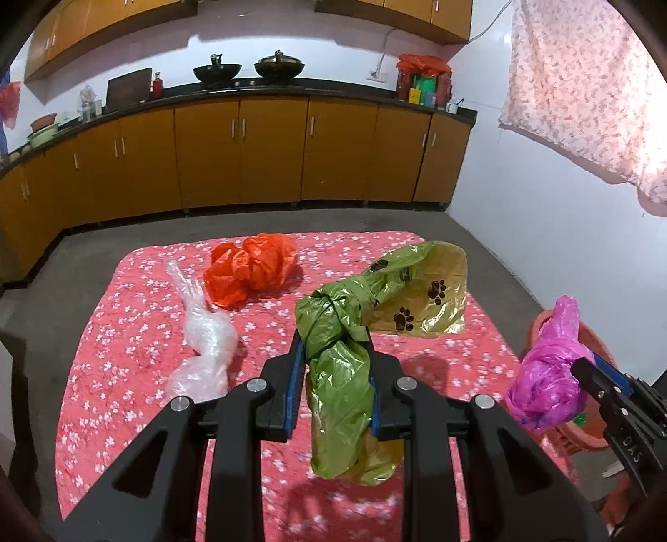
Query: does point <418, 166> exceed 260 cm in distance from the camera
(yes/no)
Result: No
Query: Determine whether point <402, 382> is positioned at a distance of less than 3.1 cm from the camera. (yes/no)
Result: No
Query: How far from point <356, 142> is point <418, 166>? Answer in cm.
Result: 48.2 cm
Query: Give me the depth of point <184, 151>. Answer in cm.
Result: 116.9 cm
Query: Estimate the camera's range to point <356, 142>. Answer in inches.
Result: 55.6 in
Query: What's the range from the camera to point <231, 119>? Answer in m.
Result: 1.145 m
